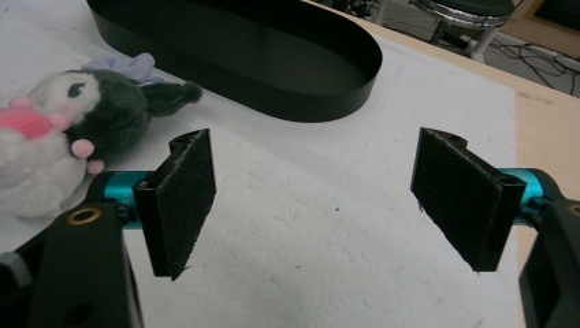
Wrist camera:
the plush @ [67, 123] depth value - 15.8 cm
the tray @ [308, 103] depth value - 23.3 cm
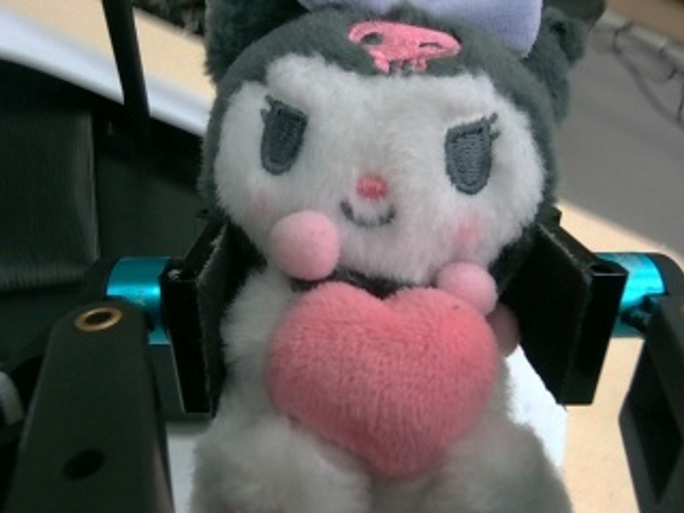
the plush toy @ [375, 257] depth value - 8.5 cm
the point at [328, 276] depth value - 8.5 cm
